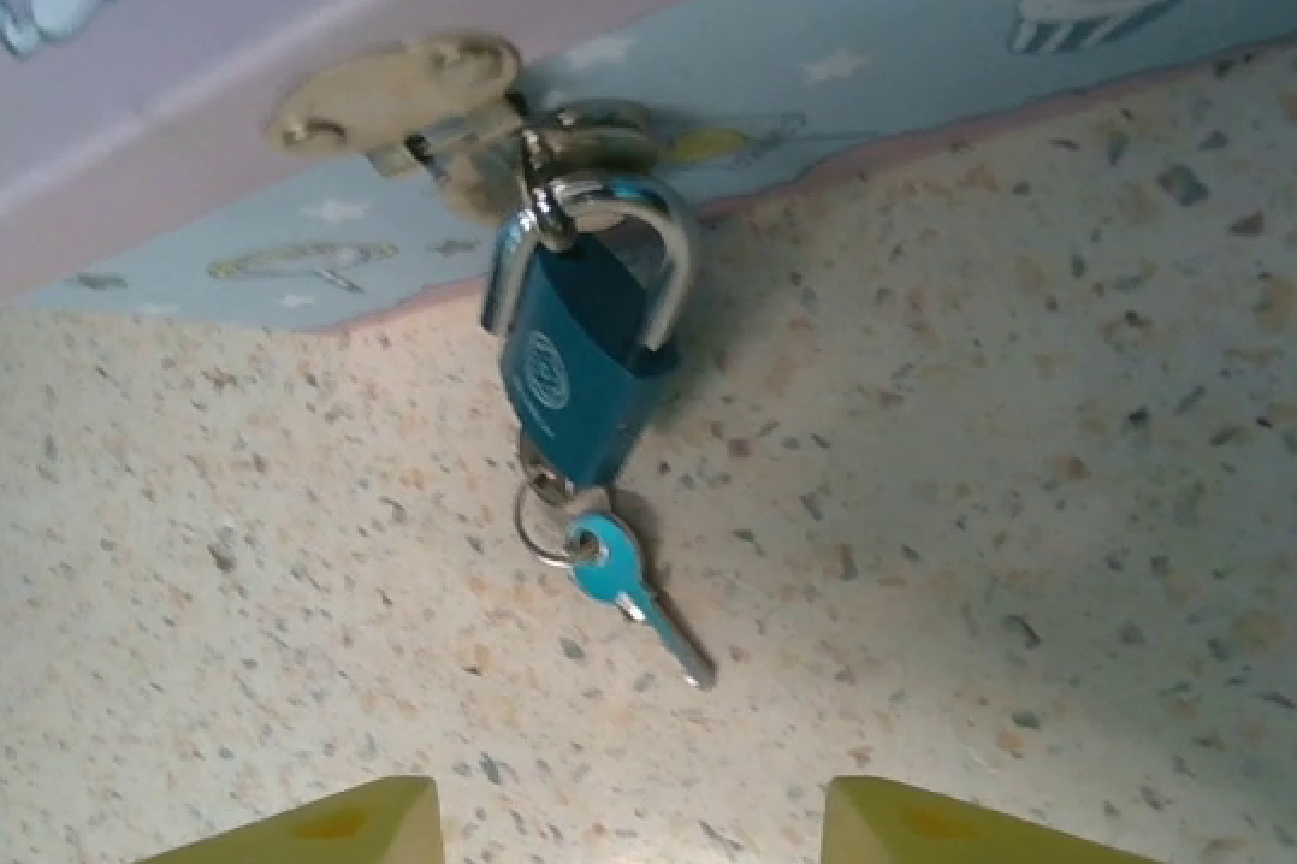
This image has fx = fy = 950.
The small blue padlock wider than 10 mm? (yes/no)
Yes.
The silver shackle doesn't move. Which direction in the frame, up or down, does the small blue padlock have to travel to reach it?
up
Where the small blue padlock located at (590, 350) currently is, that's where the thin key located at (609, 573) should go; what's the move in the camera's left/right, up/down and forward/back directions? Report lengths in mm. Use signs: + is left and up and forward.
+2, +28, -27
